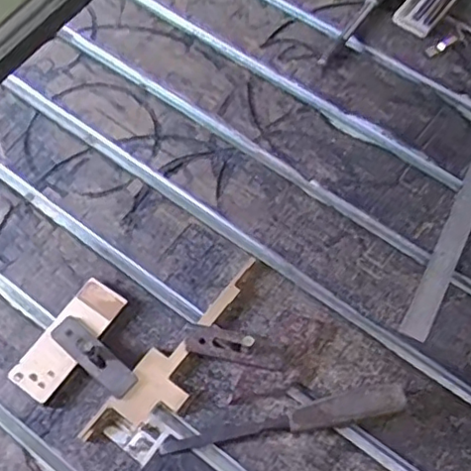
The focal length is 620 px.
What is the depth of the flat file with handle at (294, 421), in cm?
58.1
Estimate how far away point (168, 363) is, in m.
0.609
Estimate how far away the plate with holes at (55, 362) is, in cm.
62.7
